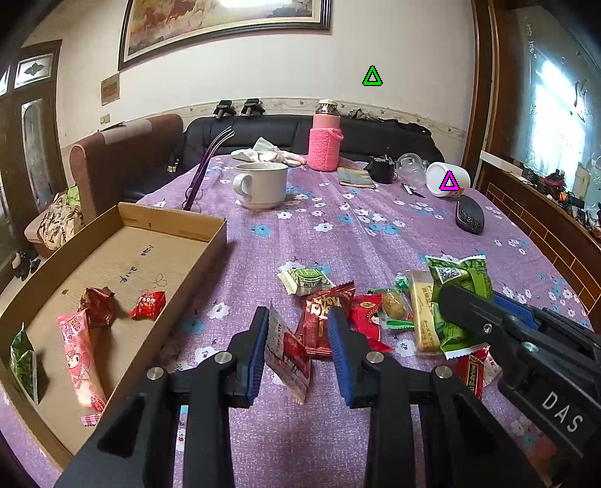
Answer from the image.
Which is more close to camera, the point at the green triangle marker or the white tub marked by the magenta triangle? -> Going with the white tub marked by the magenta triangle.
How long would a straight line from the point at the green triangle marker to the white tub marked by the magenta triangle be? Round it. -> ~141 cm
